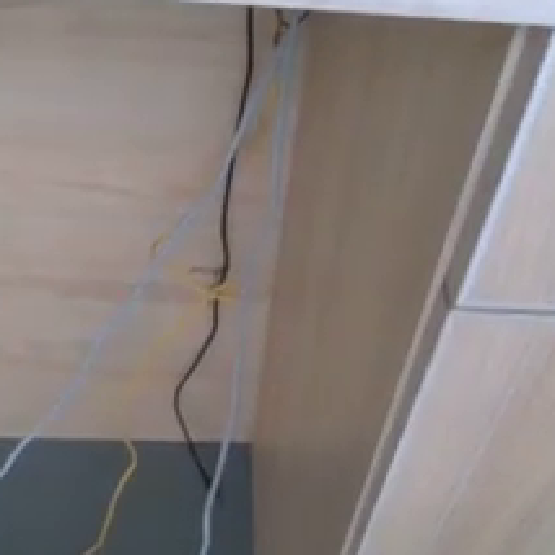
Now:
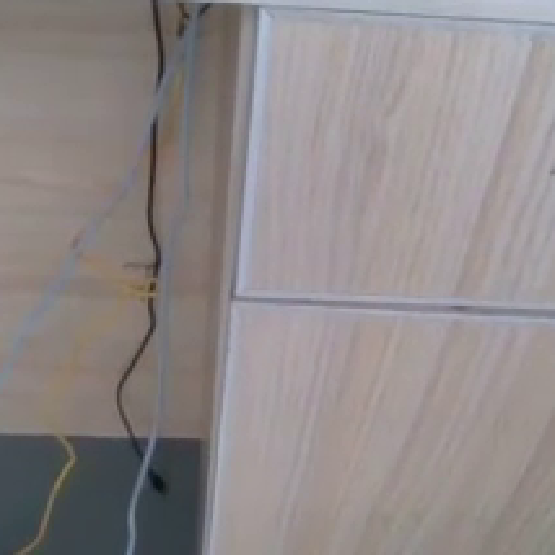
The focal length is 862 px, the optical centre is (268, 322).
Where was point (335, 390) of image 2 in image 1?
[525, 396]
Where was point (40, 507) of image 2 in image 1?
[96, 512]
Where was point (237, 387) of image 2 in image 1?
[430, 393]
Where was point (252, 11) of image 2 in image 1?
[539, 32]
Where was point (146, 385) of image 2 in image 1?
[207, 389]
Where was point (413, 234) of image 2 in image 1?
out of view
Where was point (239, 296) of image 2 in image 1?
[459, 306]
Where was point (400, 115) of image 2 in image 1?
out of view
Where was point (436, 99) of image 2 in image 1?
out of view
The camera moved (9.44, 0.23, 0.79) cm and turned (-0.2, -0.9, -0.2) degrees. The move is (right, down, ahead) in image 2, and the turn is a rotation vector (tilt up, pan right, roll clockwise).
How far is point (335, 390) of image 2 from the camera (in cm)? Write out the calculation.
Same point in image 1: (525, 396)
Lens distortion: small
Without the rotation = (525, 396) rotated by (0.2, 0.9, 0.2) degrees = (539, 394)
Shift in x = 539 - 335 = 204 px
Pixels from centre = 539 - 268 = 271 px
Depth = (focal length × move right - pixels from centre × move ahead) / shift = (862 × 9.44 - 271 × 0.79) / 204 = (8137.28 - 214.09) / 204 = 7923.19 / 204 = 38.8 cm
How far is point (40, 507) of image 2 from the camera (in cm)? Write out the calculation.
Same point in image 1: (96, 512)
Lens distortion: small
Without the rotation = (96, 512) rotated by (0.2, 0.9, 0.2) degrees = (110, 508)
Shift in x = 110 - 40 = 70 px
Pixels from centre = 110 - 268 = -158 px
Depth = (focal length × move right - pixels from centre × move ahead) / shift = (862 × 9.44 - (-158) × 0.79) / 70 = (8137.28 - (-124.82)) / 70 = 8262.1 / 70 = 118.0 cm
